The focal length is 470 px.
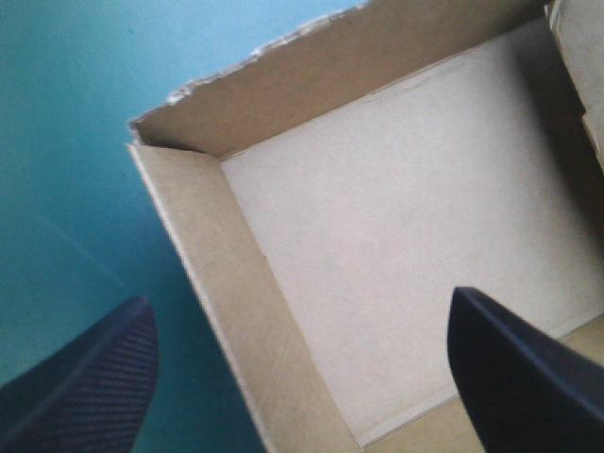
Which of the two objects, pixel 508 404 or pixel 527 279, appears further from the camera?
pixel 527 279

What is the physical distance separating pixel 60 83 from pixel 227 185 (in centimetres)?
10.2

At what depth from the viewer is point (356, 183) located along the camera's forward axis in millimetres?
265

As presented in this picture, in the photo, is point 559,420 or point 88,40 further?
point 88,40

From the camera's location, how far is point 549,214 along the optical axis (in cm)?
28.0

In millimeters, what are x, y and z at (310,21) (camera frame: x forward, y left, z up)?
(266, -7, 103)

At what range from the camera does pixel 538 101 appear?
282 millimetres

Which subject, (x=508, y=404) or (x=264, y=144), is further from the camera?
(x=264, y=144)

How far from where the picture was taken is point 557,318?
277 millimetres

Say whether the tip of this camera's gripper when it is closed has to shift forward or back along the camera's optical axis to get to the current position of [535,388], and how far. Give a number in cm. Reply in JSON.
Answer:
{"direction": "back", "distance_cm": 4.0}

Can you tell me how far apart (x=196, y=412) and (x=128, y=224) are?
10.7 cm

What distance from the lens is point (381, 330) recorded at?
0.265m

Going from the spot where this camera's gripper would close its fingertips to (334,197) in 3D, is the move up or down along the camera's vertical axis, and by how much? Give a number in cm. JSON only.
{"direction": "up", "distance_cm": 3.5}

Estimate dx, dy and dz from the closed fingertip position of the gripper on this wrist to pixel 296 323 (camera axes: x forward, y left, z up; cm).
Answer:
(13.7, 0.2, -3.5)

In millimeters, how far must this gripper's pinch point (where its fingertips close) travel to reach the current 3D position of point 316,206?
145

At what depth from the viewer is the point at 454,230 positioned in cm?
27.2

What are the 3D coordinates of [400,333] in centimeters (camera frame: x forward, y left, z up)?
(26.6, -5.8, -7.4)

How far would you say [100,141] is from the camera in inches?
9.84

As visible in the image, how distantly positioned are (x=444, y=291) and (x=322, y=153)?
0.106 m

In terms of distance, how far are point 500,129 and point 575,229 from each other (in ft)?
0.246

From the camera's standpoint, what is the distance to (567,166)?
282mm

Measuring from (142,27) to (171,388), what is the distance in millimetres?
194

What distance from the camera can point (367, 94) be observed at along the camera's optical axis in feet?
0.878

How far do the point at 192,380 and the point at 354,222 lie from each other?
123 millimetres

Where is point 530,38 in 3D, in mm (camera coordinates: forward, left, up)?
(282, -139, 99)
